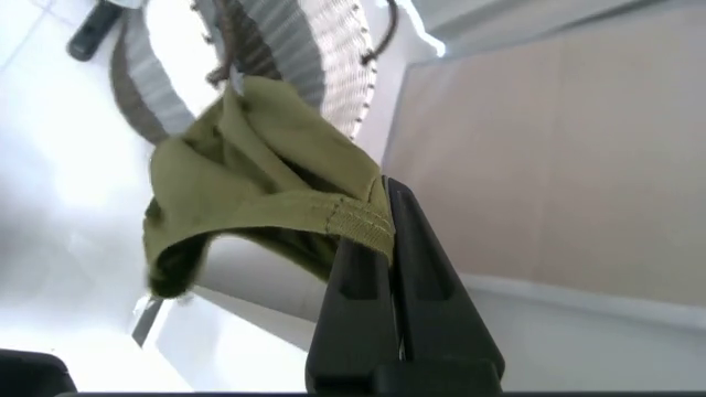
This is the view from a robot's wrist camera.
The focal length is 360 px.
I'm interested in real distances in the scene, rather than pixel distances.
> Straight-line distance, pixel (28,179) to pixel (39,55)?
9.3 inches.
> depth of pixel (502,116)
42.5 inches.
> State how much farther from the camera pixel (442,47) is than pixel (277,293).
19.6 inches.
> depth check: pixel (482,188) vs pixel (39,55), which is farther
Pixel (482,188).
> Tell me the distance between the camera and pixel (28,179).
26.2 inches.
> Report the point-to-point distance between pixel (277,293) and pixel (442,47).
47.3 inches.
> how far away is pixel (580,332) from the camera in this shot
30.7 inches.
